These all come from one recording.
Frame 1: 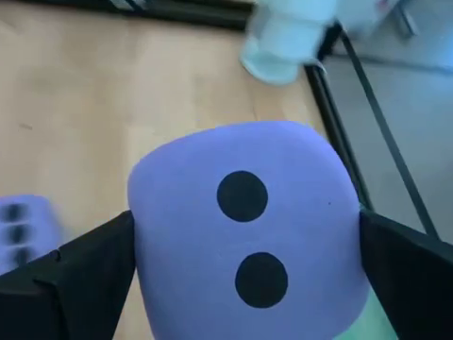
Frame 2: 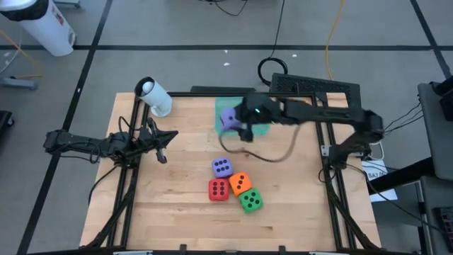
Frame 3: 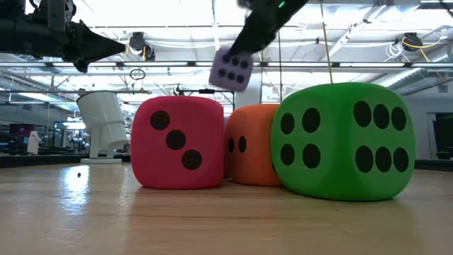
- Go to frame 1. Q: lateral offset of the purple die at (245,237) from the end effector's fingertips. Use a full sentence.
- Relative to the jaws, the side-to-side position of the purple die at (245,237) is 0.2 cm to the left.
